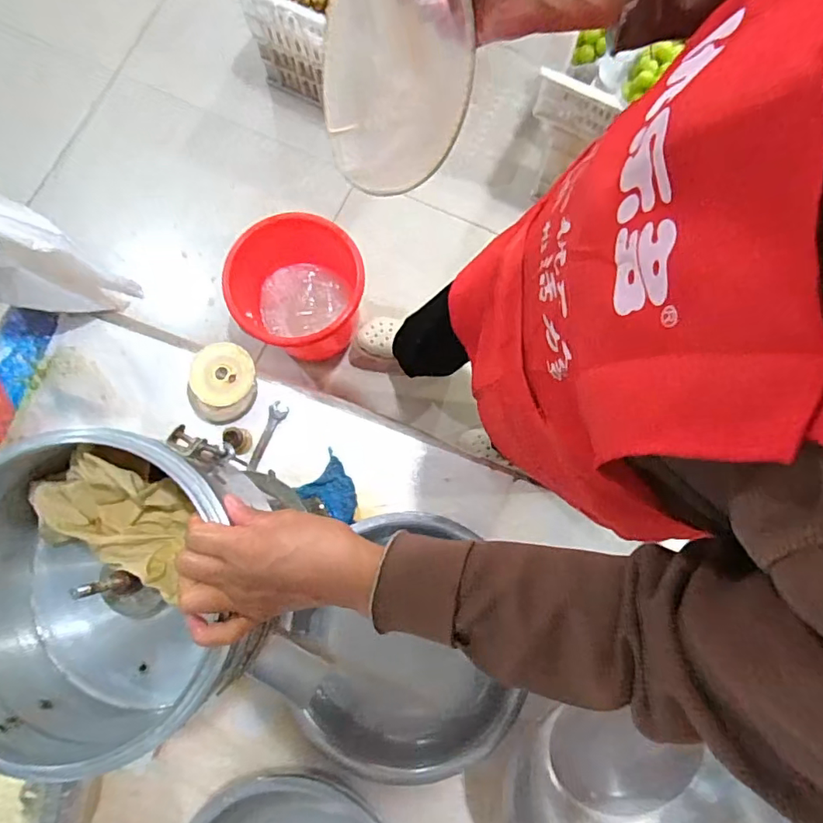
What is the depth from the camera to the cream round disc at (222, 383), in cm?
82.5
